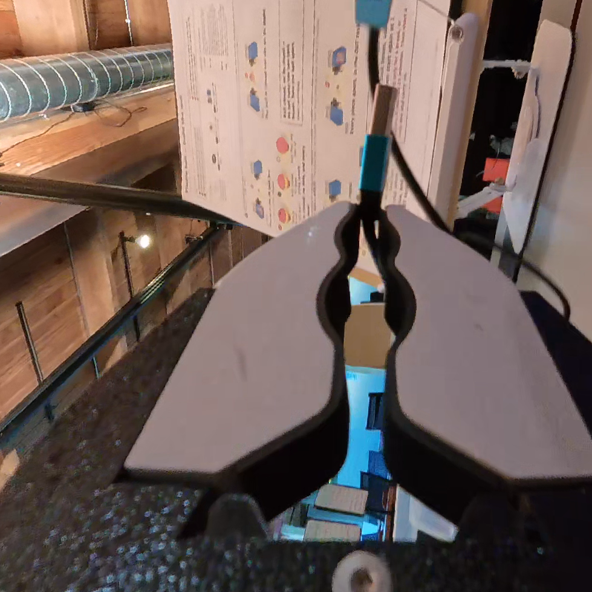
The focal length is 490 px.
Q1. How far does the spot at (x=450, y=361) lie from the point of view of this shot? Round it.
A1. Roughly 3 in

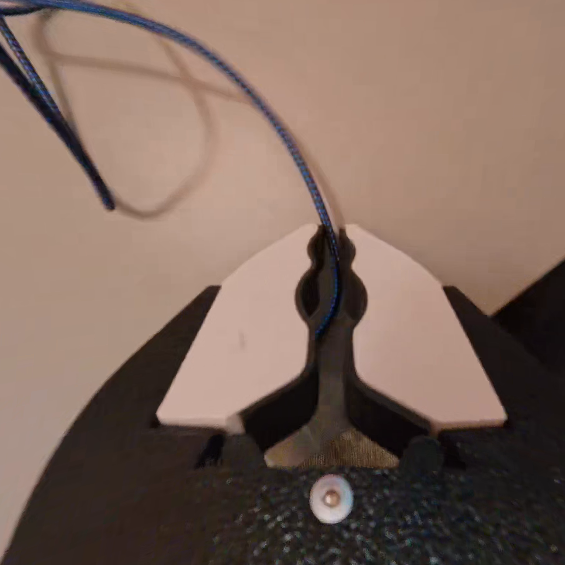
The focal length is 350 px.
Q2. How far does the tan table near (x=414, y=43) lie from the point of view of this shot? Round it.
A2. Roughly 5 in

